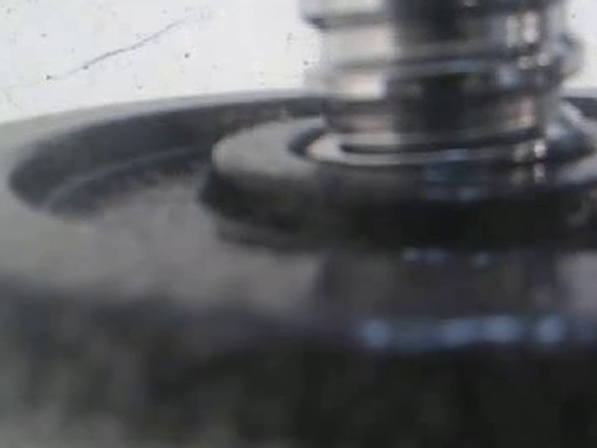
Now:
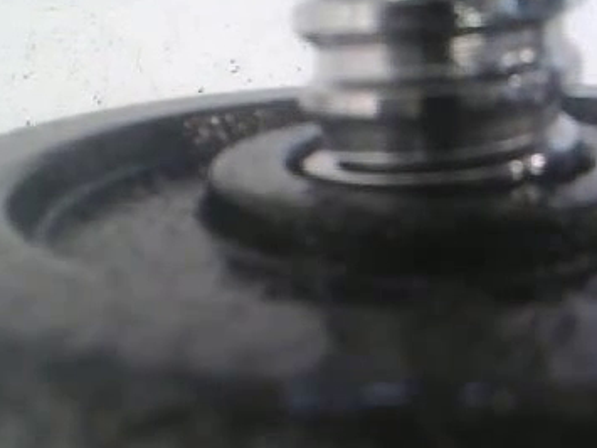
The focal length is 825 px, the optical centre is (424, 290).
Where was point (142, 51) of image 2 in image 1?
out of view
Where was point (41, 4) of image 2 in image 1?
out of view
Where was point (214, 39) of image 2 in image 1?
out of view
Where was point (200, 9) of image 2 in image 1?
out of view
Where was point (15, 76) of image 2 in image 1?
out of view
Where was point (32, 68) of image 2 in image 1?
out of view
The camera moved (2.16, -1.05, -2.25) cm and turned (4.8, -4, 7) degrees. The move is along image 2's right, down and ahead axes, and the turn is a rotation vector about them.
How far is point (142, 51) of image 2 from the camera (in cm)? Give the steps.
Same point in image 1: out of view, so can't triangulate
Depth by eye ≈ 24.4 cm
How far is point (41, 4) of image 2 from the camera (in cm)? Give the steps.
Same point in image 1: out of view, so can't triangulate
Depth by eye ≈ 25.3 cm
